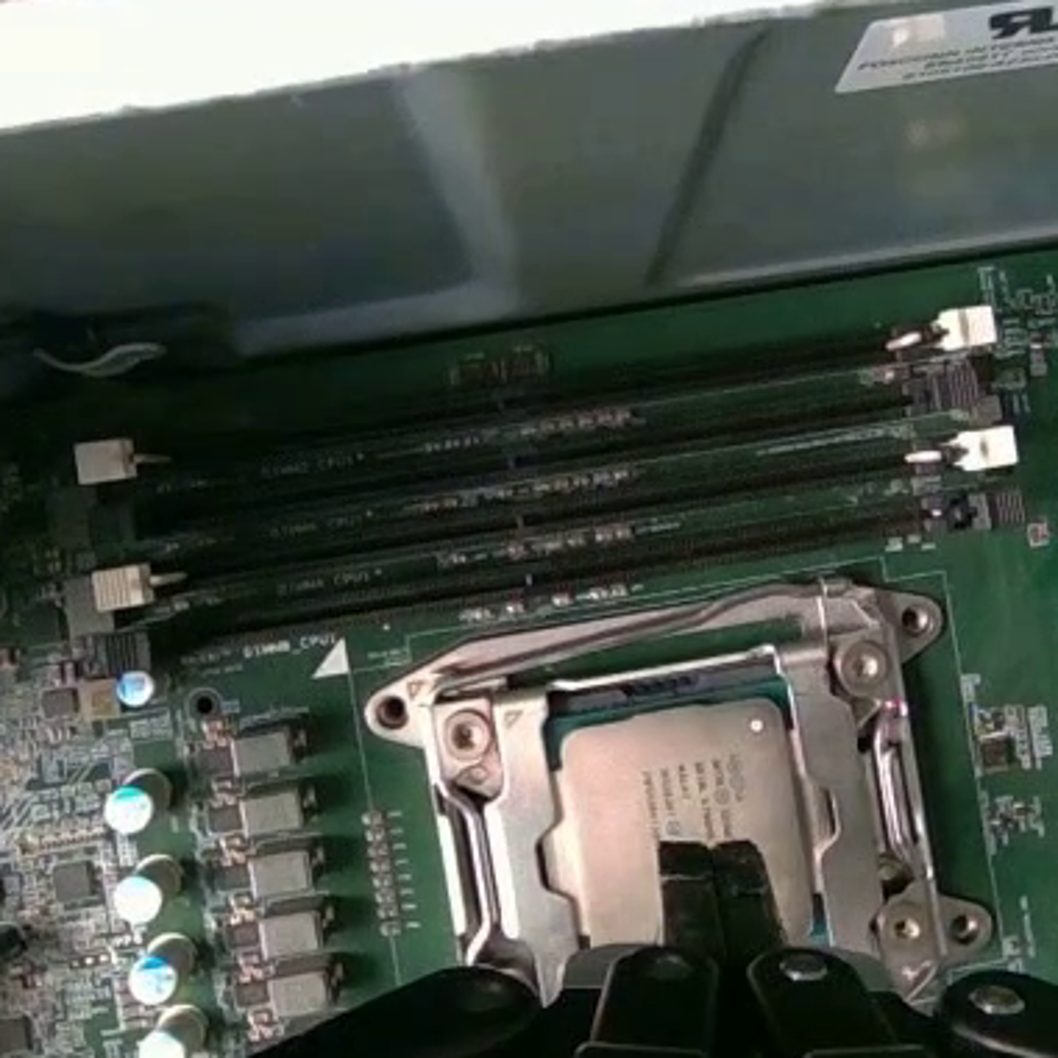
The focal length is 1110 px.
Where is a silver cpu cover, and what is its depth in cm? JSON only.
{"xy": [775, 741], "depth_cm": 18.9}
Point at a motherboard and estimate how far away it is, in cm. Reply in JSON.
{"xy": [218, 705], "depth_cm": 19.1}
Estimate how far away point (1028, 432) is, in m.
0.202
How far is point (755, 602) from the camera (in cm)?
19.5
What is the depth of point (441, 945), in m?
0.192
